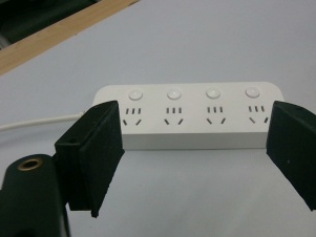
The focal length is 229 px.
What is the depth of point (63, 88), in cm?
31.1
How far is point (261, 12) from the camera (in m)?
0.39
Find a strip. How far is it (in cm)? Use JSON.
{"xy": [187, 116], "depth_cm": 23.4}
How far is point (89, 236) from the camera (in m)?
0.20
